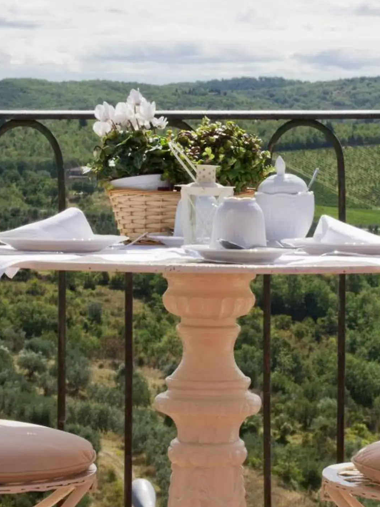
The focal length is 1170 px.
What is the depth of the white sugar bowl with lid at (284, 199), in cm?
241.4
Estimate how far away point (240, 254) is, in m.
2.05
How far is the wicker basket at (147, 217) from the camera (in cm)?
247.7
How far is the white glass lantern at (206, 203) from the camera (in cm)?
236.7
